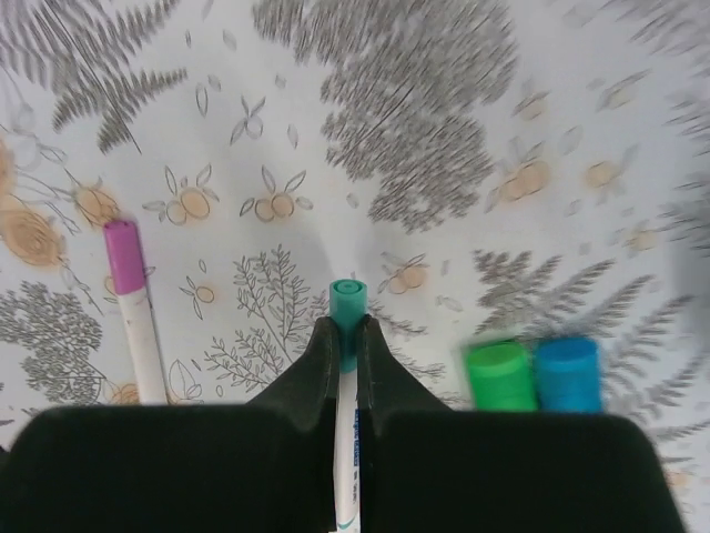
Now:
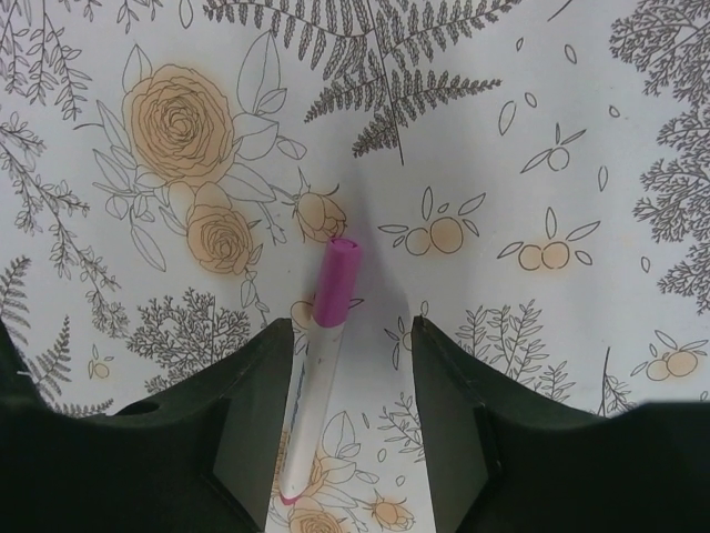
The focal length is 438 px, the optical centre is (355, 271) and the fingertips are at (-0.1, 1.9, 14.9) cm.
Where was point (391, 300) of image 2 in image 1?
[175, 264]
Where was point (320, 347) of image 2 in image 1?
[125, 310]
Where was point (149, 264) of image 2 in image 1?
out of view
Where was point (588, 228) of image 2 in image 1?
[298, 178]
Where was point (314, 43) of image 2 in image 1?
[36, 67]
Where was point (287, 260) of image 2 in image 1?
[87, 245]
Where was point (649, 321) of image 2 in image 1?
[374, 246]
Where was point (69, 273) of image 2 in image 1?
out of view
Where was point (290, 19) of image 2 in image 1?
[10, 50]
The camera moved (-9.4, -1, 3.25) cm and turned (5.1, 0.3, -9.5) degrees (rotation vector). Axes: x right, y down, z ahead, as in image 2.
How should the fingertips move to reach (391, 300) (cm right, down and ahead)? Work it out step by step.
Same point in image 1: (175, 264)
Lens distortion: small
Without the rotation = (175, 264) rotated by (-5.1, -0.3, 9.5) degrees = (173, 273)
Parallax in x = 173 - 391 = -218 px
Pixels from centre = 173 - 355 = -182 px
Depth = (focal length * move right - pixels from centre * move ahead) / parallax = (438 * (-9.4) - (-182) * 3.25) / (-218) = (-4117.2 - (-591.5)) / (-218) = -3525.7 / (-218) = 16.2 cm
Right of the camera = (x - centre x) * depth / focal length = (391 - 355) * 16.2 / 438 = 1.3 cm
Down from the camera = (y - centre y) * depth / focal length = (300 - 271) * 16.2 / 438 = 1.1 cm
Offset = (right, down, depth) - fingertips = (1.3, 1.1, 16.2) - (-0.1, 1.9, 14.9) = (1.4, -0.8, 1.3) cm
Between the fingers? maybe
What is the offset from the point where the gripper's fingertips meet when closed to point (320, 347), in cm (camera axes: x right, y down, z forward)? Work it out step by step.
Same point in image 1: (125, 310)
Lens distortion: small
Without the rotation = (125, 310) rotated by (-5.1, -0.3, 9.5) degrees = (114, 310)
Parallax in x = 114 - 320 = -206 px
Pixels from centre = 114 - 355 = -241 px
Depth = (focal length * move right - pixels from centre * move ahead) / parallax = (438 * (-9.4) - (-241) * 3.25) / (-206) = (-4117.2 - (-783.25)) / (-206) = -3333.95 / (-206) = 16.2 cm
Right of the camera = (x - centre x) * depth / focal length = (320 - 355) * 16.2 / 438 = -1.3 cm
Down from the camera = (y - centre y) * depth / focal length = (347 - 271) * 16.2 / 438 = 2.8 cm
Offset = (right, down, depth) - fingertips = (-1.3, 2.8, 16.2) - (-0.1, 1.9, 14.9) = (-1.2, 0.9, 1.3) cm
Between the fingers? maybe
